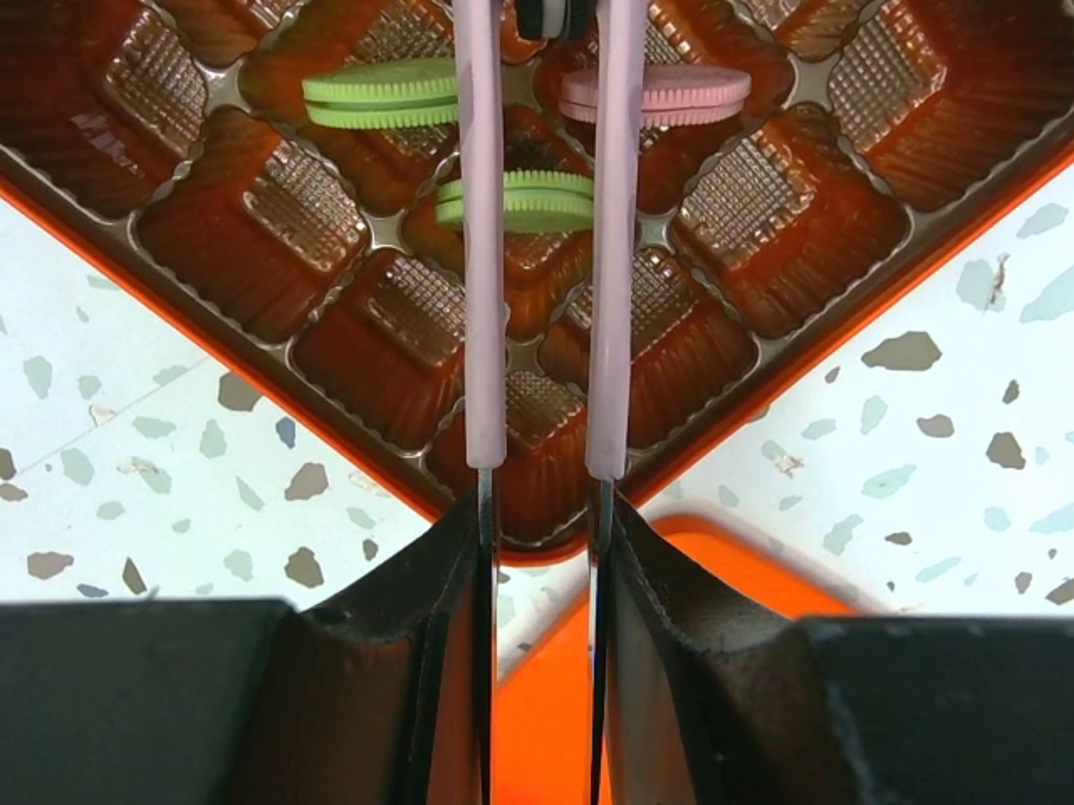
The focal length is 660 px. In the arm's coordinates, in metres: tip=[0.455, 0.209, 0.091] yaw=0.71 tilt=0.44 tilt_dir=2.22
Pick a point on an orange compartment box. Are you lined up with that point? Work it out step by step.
Orange compartment box: at (900, 121)
Where the gripper would land: (539, 378)
Error right in the picture ≈ 0.097 m
Error up in the picture ≈ 0.076 m
Picture right, in the arm's axes = (cos(yaw), sin(yaw)) = (cos(0.71), sin(0.71)) = (0.758, 0.652)
Picture up, in the arm's axes = (-sin(yaw), cos(yaw)) = (-0.652, 0.758)
Move = error right × picture right + error up × picture up = 0.097 × (0.758, 0.652) + 0.076 × (-0.652, 0.758) = (0.024, 0.121) m
New position = tip + move = (0.455, 0.209) + (0.024, 0.121) = (0.479, 0.330) m
Distance to move = √(0.024² + 0.121²) = 0.123 m
Lined up (within 0.02 m)? 0.123 ≥ 0.02, so no
